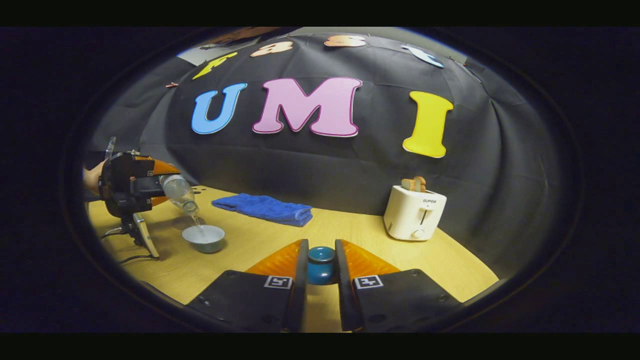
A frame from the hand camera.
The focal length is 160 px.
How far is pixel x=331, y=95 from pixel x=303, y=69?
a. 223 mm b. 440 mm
a
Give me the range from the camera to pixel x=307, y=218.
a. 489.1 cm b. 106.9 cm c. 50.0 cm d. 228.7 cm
c
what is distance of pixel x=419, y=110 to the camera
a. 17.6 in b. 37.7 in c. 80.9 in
a
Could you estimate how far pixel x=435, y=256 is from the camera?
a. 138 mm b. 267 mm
b
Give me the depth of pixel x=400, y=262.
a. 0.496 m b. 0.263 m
b
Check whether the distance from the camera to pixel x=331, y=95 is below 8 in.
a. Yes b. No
b
